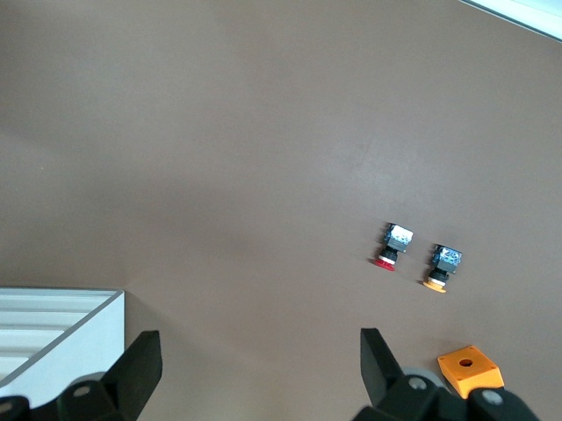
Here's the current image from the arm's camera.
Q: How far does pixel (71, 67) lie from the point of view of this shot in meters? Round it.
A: about 0.56 m
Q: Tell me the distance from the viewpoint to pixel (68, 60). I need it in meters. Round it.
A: about 0.56 m
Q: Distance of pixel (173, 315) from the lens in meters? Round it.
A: about 0.61 m
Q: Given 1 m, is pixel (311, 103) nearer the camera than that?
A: yes
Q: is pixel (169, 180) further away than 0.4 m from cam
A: yes
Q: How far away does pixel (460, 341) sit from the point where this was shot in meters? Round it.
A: about 0.63 m
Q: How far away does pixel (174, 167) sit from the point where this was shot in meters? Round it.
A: about 0.58 m
